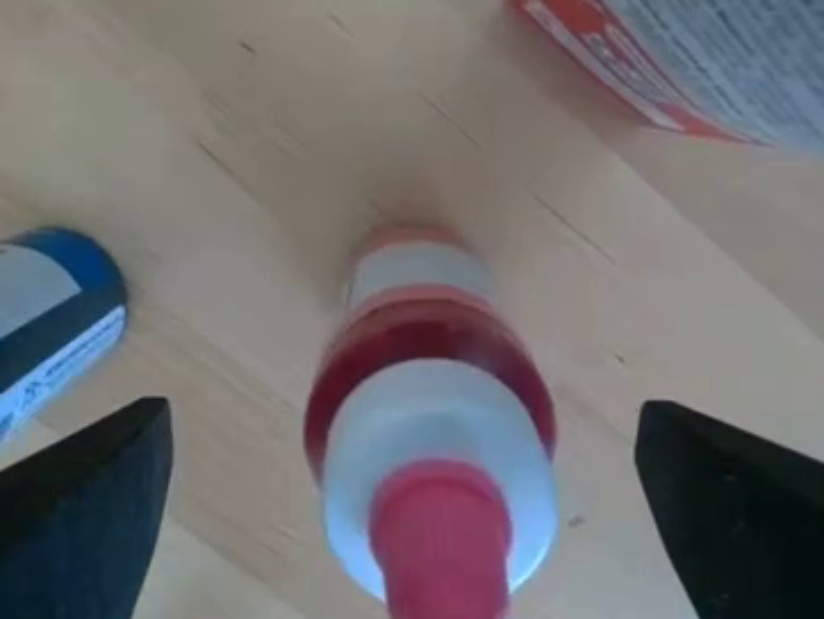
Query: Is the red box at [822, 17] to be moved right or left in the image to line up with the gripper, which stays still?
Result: left
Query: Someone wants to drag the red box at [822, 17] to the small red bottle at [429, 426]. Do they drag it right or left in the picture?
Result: left
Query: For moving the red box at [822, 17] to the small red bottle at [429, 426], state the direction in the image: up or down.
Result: down
